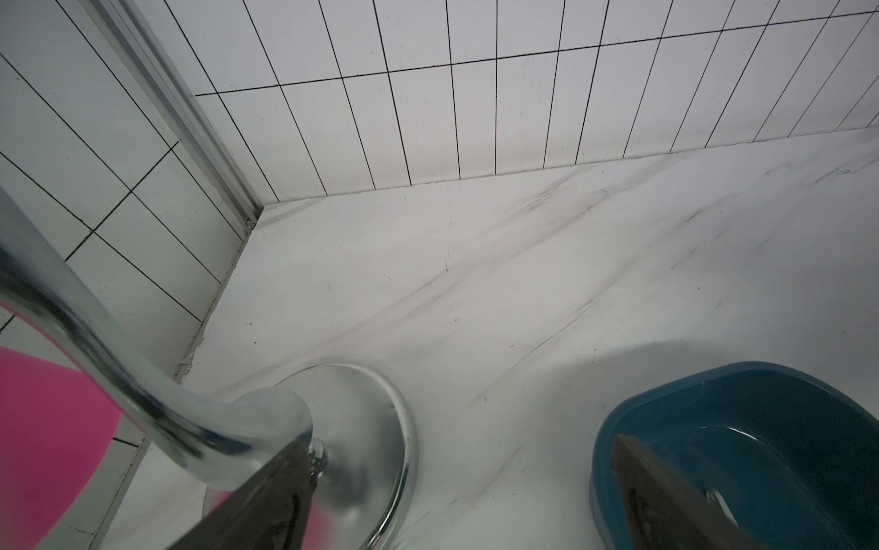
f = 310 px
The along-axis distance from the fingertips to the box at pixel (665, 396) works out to 8.1 cm.
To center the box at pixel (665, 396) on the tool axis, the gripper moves 13.5 cm right and 6.6 cm down.
